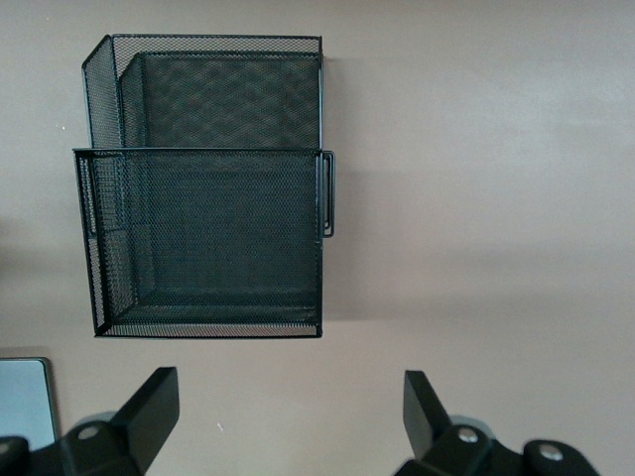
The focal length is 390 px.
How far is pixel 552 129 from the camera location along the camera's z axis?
0.519 metres

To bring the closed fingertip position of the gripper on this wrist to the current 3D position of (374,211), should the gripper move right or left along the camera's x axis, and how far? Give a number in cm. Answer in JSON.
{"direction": "right", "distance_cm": 8.7}

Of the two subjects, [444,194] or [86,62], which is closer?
[86,62]

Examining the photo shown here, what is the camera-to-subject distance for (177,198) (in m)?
0.527

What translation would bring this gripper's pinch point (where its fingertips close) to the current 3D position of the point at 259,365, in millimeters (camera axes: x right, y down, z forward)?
(-80, 128, 409)

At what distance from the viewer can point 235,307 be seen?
1.644 ft

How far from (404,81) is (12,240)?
592 millimetres

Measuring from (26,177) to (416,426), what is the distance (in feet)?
2.012

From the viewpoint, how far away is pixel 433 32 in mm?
499

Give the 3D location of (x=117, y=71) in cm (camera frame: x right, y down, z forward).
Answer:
(-23.9, -19.8, 44.9)

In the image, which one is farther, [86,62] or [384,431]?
[384,431]

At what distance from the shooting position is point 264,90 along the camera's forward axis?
1.669 feet

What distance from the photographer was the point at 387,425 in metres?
0.589

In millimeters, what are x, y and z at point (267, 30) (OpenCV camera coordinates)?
(-69, -274, 499)

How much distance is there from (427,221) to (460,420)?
0.314m

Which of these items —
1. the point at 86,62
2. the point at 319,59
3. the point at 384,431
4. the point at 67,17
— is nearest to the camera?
the point at 86,62

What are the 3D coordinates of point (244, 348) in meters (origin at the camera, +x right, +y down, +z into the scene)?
(-0.112, 0.162, 0.568)

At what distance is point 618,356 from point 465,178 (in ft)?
1.187

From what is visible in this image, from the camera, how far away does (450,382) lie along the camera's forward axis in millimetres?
578

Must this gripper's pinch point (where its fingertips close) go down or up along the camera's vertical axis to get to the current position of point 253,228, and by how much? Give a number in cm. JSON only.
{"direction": "up", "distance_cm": 7.5}

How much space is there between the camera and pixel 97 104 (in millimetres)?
409

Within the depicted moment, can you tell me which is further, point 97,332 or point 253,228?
point 253,228

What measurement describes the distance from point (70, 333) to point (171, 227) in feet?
0.747

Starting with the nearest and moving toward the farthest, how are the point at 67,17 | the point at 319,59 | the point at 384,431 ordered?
1. the point at 319,59
2. the point at 67,17
3. the point at 384,431

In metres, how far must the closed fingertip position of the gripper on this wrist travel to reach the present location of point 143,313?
0.361

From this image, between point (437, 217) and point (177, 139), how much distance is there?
1.225 ft

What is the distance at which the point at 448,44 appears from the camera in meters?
0.501
